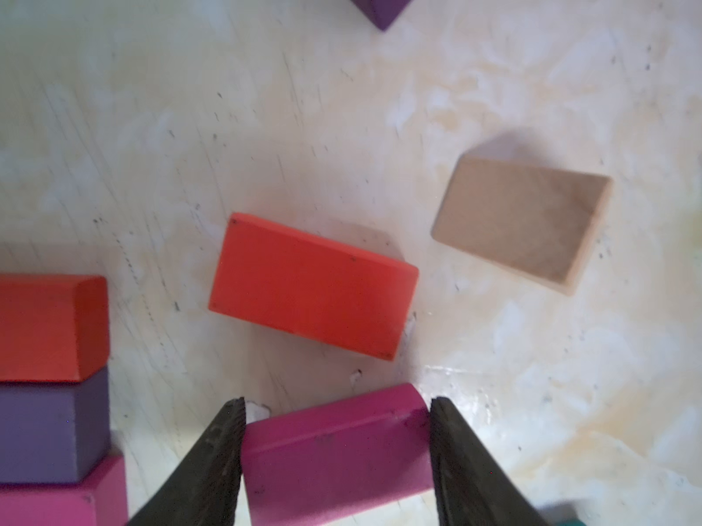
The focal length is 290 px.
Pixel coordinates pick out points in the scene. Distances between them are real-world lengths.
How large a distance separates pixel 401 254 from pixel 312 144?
47mm

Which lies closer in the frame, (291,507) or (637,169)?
(291,507)

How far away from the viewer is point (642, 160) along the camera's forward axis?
4.43 inches

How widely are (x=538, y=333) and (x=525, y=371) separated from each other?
0.014 meters

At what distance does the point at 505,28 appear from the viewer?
3.99 inches

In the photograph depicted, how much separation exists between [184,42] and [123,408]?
120 millimetres

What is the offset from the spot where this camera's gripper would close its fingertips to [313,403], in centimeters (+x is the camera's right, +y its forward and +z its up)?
(-0.8, 1.3, -0.1)

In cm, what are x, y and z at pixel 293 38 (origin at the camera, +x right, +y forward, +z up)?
(-1.9, 9.4, 7.0)

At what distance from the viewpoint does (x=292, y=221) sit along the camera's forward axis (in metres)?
0.101

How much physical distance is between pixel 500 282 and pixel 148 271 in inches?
4.94

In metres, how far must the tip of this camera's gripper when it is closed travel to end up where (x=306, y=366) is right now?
0.019

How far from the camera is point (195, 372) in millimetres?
103

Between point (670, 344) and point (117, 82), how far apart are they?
0.219 m

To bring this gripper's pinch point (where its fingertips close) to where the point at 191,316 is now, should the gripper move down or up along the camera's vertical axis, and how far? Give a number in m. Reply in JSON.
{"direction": "up", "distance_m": 0.030}

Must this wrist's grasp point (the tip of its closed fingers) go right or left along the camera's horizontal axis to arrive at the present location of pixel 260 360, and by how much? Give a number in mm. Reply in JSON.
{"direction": "left", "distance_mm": 26}

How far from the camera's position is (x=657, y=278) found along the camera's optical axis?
11.9cm

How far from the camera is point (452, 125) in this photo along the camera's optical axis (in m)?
0.103

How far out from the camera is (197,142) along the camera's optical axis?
9.4 cm

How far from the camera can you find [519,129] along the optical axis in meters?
0.106

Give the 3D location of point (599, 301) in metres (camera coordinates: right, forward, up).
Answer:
(0.092, 0.117, -0.013)

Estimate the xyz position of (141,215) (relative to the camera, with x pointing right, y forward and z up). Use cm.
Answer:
(-7.1, 9.5, 1.5)

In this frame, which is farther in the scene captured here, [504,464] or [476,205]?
[504,464]

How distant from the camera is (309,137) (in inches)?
3.87

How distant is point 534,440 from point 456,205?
0.091m

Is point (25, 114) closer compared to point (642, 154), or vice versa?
point (25, 114)
